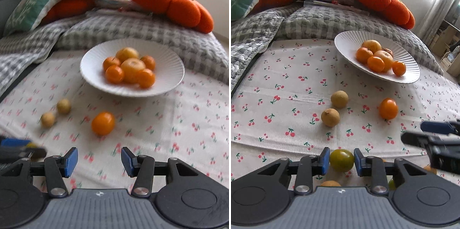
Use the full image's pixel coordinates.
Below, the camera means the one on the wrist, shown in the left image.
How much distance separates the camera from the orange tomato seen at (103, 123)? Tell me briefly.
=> The range from the camera to the orange tomato seen at (103, 123) is 0.203 metres.
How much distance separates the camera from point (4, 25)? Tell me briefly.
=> The range from the camera to point (4, 25) is 0.493 metres.
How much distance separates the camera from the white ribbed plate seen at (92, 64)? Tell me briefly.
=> The range from the camera to the white ribbed plate seen at (92, 64) is 0.286 metres.
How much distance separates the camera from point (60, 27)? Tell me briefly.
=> The range from the camera to point (60, 27) is 0.405 metres.
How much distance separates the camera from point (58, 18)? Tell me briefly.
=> The range from the camera to point (58, 18) is 0.480 metres.
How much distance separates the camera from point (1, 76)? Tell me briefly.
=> The range from the camera to point (1, 76) is 0.279 metres.
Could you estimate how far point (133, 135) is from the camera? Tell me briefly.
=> Relative to the camera, point (133, 135) sits at a depth of 0.214 metres.
